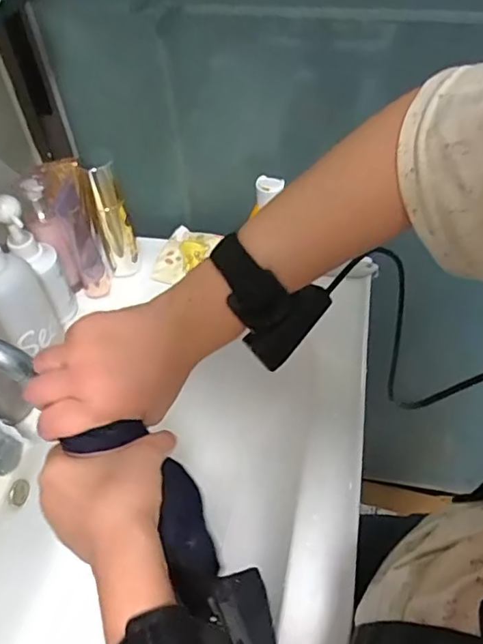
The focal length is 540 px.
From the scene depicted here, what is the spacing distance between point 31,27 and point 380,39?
1.335 ft

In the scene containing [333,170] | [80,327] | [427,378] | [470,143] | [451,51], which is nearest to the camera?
[470,143]

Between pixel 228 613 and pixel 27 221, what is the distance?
541mm

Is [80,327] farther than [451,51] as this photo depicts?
No

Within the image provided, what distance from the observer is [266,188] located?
1.917 feet

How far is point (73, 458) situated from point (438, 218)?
0.27m

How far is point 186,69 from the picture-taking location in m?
1.08

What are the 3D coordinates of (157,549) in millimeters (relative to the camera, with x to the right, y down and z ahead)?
(-47, 126, 298)

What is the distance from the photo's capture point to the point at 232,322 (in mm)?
360

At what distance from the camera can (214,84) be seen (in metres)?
1.12

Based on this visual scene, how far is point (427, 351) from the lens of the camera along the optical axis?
1007mm

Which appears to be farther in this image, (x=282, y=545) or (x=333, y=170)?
(x=282, y=545)

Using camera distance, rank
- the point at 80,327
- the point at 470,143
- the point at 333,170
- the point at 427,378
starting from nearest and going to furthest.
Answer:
1. the point at 470,143
2. the point at 333,170
3. the point at 80,327
4. the point at 427,378

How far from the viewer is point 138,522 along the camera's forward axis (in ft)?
0.99

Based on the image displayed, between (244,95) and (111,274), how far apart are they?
58.1 cm

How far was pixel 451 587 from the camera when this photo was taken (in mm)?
332

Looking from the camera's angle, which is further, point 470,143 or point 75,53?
point 75,53

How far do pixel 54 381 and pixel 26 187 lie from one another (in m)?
0.39

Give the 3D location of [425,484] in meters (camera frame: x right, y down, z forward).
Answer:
(0.455, 0.402, 1.318)

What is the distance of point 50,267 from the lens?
66.6 cm

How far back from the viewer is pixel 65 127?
752 millimetres

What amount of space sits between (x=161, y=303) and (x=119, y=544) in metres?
0.16

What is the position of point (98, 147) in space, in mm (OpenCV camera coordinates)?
(-229, -278, 869)
